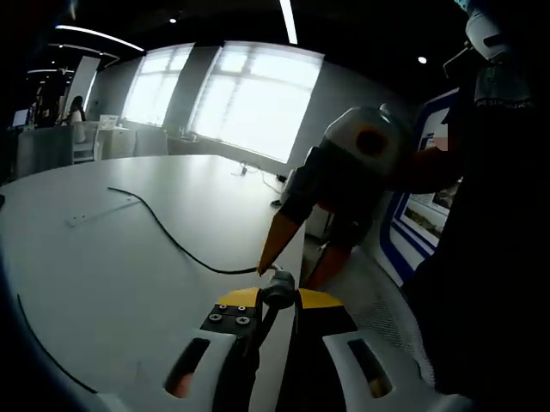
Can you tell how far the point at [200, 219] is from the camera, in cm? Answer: The point at [200, 219] sits about 56.6 cm away.
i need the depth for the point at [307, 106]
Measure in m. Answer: Looks like 2.233 m.
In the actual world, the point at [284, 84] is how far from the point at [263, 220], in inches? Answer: I'd say 96.3 in.
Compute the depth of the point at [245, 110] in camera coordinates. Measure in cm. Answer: Roughly 249.4 cm from the viewpoint.
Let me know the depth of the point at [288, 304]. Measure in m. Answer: Its depth is about 0.102 m.
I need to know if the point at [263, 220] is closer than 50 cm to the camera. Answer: No
